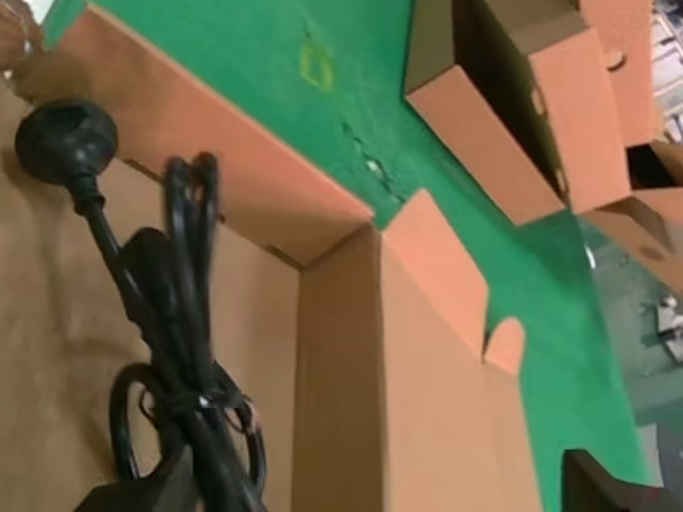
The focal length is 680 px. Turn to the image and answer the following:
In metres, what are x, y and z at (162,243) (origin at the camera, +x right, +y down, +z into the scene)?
(-0.061, -0.004, 0.230)

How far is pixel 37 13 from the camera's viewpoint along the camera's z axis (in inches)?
12.39

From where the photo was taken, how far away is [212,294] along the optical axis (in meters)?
0.319

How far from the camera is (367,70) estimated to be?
1.789ft

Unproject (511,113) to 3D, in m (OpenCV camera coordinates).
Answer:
(0.158, -0.132, 0.627)

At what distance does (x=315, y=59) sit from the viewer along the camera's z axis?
1.599ft

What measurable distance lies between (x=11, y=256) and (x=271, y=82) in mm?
230

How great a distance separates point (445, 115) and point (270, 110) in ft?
0.670

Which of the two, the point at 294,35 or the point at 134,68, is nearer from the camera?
the point at 134,68

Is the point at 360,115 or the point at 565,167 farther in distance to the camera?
the point at 565,167

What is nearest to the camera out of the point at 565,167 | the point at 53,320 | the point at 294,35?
the point at 53,320

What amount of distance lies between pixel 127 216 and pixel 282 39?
8.77 inches

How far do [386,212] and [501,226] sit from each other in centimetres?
18.4

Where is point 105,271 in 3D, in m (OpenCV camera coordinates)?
(-0.096, 0.006, 0.277)

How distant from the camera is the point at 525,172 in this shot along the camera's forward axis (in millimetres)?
597

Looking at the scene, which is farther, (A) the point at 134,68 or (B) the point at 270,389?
(B) the point at 270,389

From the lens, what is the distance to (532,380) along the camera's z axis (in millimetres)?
541

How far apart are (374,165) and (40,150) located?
27.6cm

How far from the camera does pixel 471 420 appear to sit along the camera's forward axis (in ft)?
1.399

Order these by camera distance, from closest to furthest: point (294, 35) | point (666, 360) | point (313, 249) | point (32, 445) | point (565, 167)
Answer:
point (32, 445) < point (313, 249) < point (294, 35) < point (565, 167) < point (666, 360)

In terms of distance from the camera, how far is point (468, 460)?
39.9cm

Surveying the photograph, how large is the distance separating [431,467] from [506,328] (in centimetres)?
19.2

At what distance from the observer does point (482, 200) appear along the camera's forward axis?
2.008 feet
